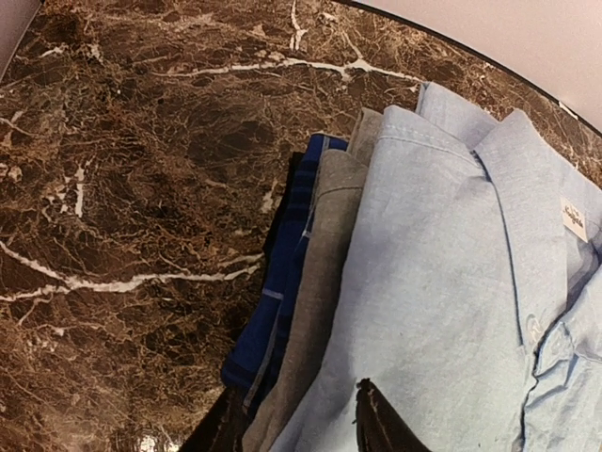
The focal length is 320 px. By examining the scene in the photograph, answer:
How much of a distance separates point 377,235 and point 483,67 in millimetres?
368

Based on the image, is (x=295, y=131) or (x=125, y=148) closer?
(x=125, y=148)

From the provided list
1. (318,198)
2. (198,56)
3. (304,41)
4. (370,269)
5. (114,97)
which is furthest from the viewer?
(304,41)

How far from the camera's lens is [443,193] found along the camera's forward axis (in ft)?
0.40

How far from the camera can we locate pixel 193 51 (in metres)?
0.25

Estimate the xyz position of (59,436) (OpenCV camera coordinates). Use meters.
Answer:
(-0.190, 0.170, 0.176)

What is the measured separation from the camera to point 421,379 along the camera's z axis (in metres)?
0.10

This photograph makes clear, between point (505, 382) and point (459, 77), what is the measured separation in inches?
13.07

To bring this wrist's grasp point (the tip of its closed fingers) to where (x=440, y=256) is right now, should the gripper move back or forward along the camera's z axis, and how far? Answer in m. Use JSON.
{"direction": "forward", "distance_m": 0.020}

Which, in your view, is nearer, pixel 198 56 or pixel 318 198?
pixel 318 198

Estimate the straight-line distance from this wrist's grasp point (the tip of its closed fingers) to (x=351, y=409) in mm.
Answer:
18

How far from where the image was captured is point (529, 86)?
0.35 meters

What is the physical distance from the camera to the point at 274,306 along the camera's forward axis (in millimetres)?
166

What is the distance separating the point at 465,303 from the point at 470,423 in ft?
0.17

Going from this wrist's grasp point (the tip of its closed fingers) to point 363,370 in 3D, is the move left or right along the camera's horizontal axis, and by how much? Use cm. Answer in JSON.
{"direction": "right", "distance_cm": 2.1}

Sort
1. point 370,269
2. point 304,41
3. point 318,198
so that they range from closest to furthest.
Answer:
1. point 370,269
2. point 318,198
3. point 304,41

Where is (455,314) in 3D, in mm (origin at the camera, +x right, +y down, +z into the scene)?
(62, 33, 109)

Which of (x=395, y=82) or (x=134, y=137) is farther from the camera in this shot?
(x=395, y=82)

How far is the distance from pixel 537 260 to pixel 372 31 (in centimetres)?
28.4

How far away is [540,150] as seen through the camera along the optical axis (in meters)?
0.14

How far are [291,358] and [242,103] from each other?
0.20 meters

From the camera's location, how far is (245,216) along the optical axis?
23.7 cm

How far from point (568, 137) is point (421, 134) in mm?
452

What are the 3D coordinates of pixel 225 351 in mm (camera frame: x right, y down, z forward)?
(-49, 90, 219)

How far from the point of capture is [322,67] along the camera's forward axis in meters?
0.27

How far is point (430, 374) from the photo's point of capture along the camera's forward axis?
10.3 centimetres

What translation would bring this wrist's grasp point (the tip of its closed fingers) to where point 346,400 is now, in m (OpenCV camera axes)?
(0.015, 0.004, 0.004)
